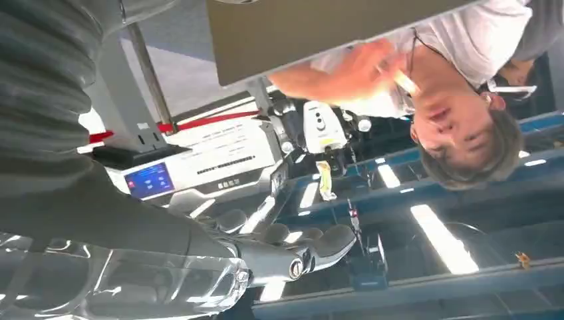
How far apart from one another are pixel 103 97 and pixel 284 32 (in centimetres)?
124.9

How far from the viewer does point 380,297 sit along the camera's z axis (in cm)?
232.2

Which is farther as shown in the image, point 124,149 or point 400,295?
point 400,295

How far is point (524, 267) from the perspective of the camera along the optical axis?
2.14 meters

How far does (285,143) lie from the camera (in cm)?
208.6

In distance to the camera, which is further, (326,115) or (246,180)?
(246,180)

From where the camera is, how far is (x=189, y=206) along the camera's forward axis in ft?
22.35

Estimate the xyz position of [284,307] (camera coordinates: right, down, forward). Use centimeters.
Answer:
(1.6, 126.9, 251.6)

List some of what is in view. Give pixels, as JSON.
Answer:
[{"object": "card", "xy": [406, 83]}]

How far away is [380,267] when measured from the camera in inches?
83.30

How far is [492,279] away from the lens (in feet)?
7.11

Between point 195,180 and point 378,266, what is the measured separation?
5.82m

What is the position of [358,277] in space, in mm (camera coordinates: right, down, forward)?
(568, 865, 2151)

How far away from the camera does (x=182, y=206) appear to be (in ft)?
22.27

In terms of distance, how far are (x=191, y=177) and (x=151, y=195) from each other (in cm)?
118.5

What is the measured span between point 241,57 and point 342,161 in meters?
1.93

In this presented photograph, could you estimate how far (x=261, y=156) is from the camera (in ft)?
22.87

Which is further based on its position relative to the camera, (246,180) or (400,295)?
(246,180)
